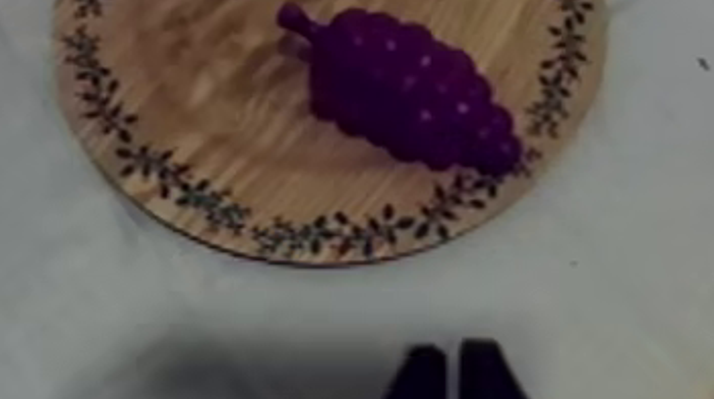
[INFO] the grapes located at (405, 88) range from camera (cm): 34.7
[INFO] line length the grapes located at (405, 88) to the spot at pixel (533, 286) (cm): 11.2
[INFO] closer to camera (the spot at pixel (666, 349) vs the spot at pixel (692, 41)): spot at pixel (666, 349)
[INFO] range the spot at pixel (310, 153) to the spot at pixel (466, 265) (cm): 9.3
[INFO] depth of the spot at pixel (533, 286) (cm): 36.9
